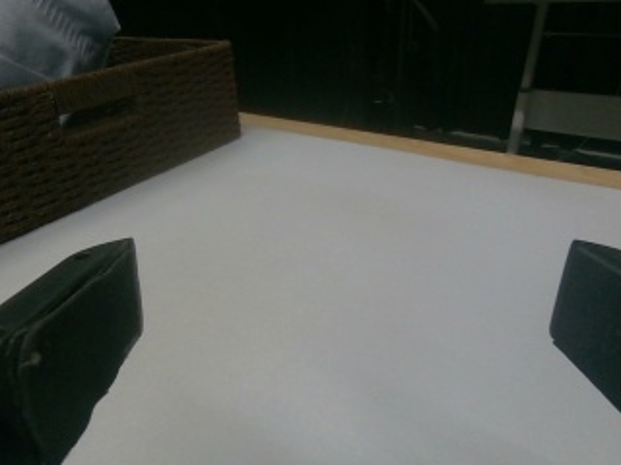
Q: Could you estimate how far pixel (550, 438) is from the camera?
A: 19.2 cm
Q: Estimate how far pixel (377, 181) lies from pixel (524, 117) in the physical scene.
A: 148.5 cm
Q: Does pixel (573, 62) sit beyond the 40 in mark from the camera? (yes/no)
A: yes
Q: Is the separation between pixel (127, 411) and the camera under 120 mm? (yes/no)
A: no
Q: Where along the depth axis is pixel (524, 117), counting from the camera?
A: 164.4 cm
